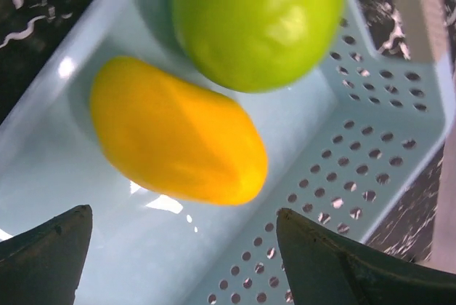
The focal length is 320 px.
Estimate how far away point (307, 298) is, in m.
0.113
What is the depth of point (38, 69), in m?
0.153
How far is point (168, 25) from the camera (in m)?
0.173
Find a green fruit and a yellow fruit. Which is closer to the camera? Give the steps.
Green fruit: at (255, 37), depth ~ 12.5 cm
Yellow fruit: at (176, 142), depth ~ 14.7 cm
Comparison: 12.5 < 14.7
Closer: green fruit
